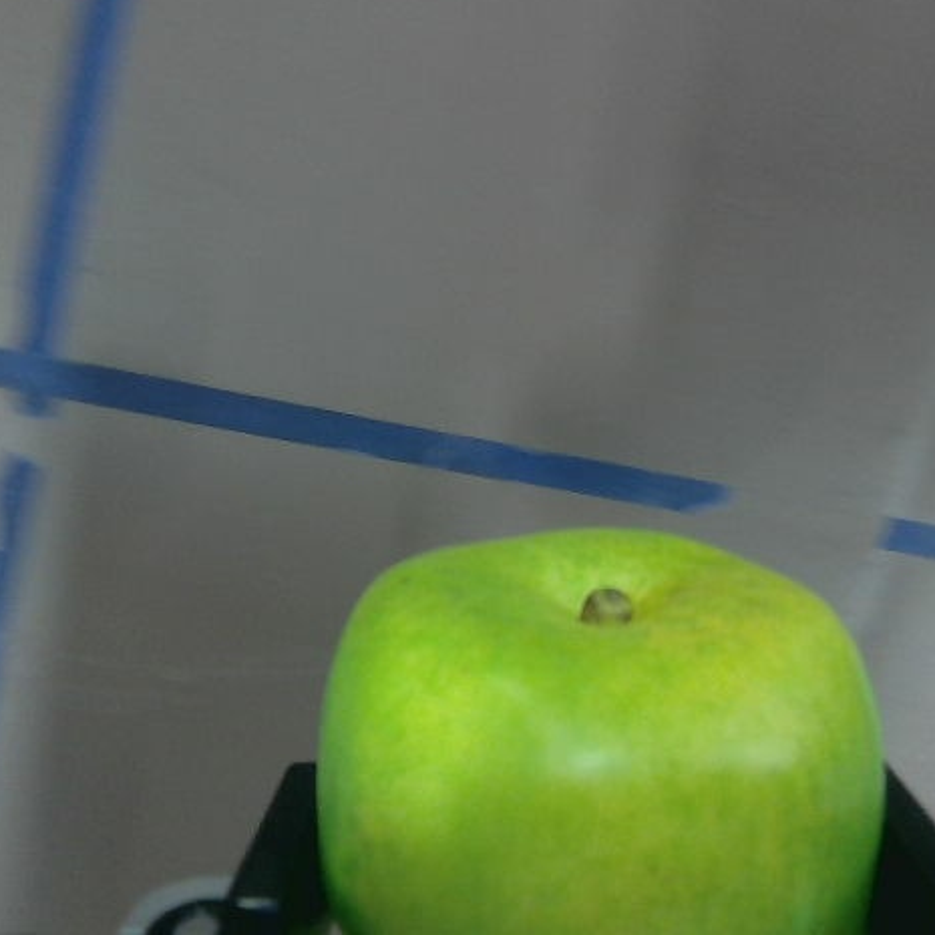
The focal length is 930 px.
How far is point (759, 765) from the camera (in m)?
0.121
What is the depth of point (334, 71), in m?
0.228
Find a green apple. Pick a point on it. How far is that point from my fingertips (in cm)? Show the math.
Where the fingertips would meet: pixel (580, 790), depth: about 16.0 cm
Green apple: pixel (608, 732), depth: about 11.9 cm
Ahead = object depth - fingertip depth = 11.9 - 16.0 = -4.1 cm
Right of the fingertips: about 0.0 cm
Down from the fingertips: about -2.2 cm
Straight-line distance = sqrt(ahead^2 + right^2 + down^2) = sqrt((-4.1)^2 + 0.0^2 + (-2.2)^2) = 4.7 cm
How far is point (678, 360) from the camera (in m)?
0.255
